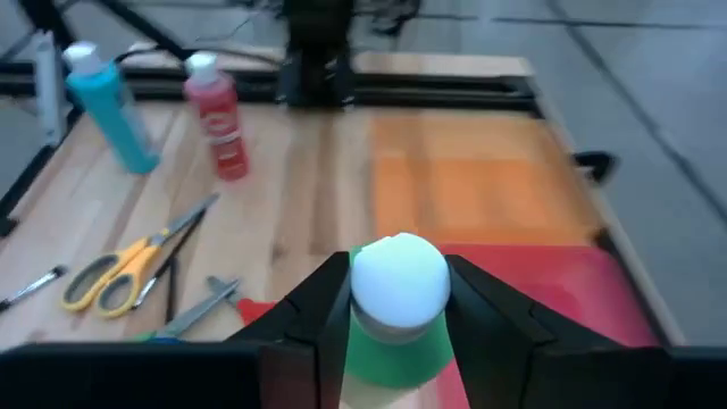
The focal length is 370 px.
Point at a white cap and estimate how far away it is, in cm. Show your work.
Position in the image: (82, 57)
Edges: (75, 42), (91, 72)
Size in the image = √((91 - 75)² + (72 - 42)²) = 34 px
Actual size ≈ 3.6 cm
Depth = focal length · actual size / size in the image = 370 · 3.6 / 34 = 39.2 cm
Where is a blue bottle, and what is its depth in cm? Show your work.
Position in the image: (94, 81)
Edges: (94, 119), (130, 94)
Size in the image = √((130 - 94)² + (119 - 94)²) = 44 px
Actual size ≈ 4.9 cm
Depth = focal length · actual size / size in the image = 370 · 4.9 / 44 = 41.2 cm
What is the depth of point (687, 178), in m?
1.915
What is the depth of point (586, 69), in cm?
260.2
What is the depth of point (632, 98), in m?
2.401
